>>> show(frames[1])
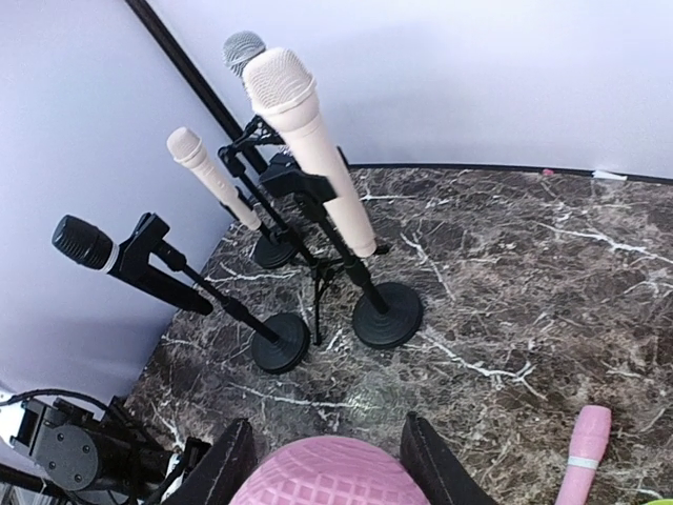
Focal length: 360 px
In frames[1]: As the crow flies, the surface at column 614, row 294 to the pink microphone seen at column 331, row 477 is fifty centimetres.
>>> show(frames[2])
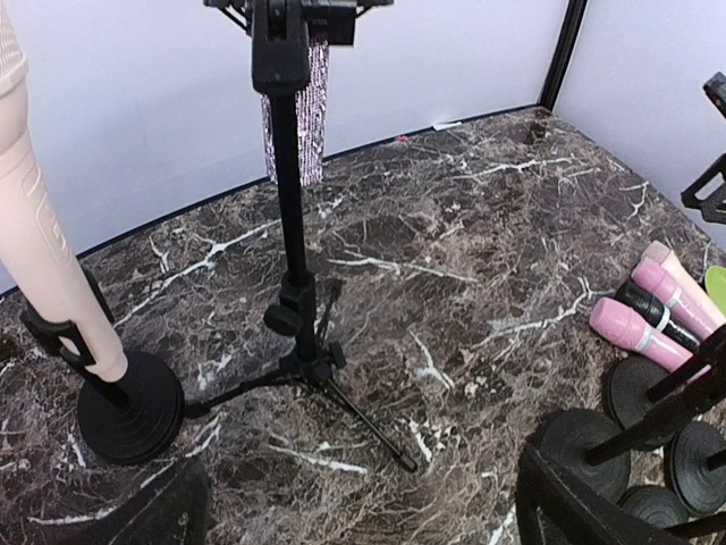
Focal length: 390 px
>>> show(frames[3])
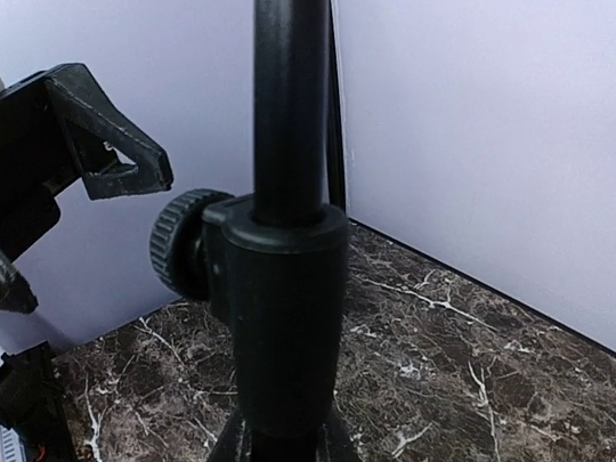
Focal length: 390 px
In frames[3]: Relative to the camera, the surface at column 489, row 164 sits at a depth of sixty centimetres.
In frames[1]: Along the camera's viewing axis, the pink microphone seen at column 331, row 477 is seven centimetres out.
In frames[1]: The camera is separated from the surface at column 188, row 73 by seventy-six centimetres.
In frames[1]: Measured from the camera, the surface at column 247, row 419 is fifty-three centimetres away.
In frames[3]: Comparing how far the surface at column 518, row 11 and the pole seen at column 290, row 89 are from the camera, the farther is the surface at column 518, row 11.
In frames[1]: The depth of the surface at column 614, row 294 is thirty-eight centimetres.
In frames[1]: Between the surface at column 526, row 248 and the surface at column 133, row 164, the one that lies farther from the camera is the surface at column 133, row 164.
